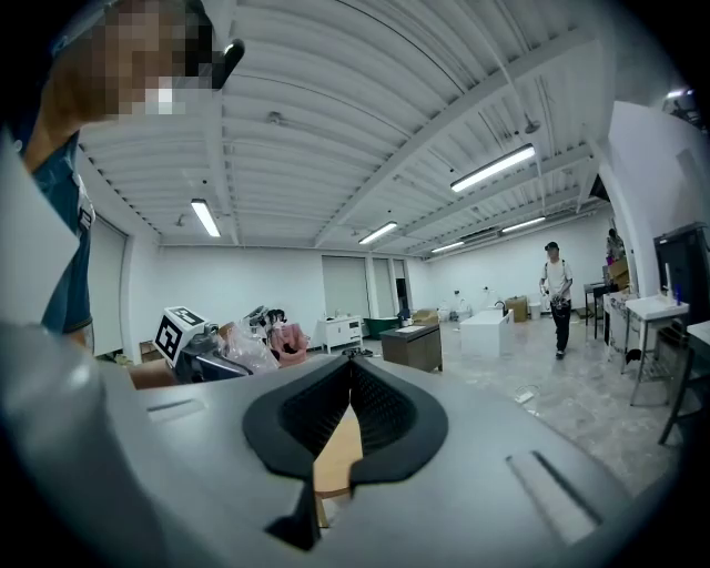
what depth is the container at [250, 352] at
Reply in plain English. About 0.22 m.
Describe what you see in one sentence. Past the black jaws of a gripper is a large white-walled room with a ribbed ceiling and strip lights, with tables, boxes and bags around it, a person on the right and part of another person close by on the left.
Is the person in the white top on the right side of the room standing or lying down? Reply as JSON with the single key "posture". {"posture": "standing"}
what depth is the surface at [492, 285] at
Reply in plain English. I'd say 4.83 m.
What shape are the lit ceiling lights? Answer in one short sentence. They are long, narrow rectangles.
